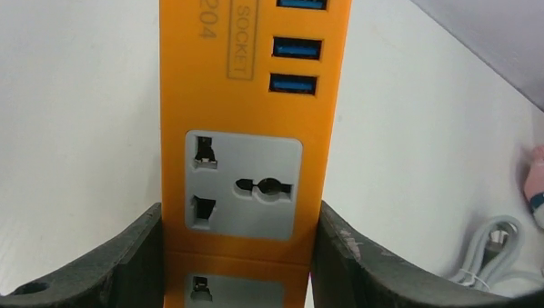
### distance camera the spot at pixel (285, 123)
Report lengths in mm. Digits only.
108

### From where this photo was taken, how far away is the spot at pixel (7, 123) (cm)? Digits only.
23.5

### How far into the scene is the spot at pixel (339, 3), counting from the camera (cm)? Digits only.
9.8

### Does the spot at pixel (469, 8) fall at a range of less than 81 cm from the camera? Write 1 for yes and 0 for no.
1

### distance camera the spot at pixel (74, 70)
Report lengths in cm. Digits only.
26.6

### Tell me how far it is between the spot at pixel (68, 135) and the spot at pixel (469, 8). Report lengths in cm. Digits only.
53.0

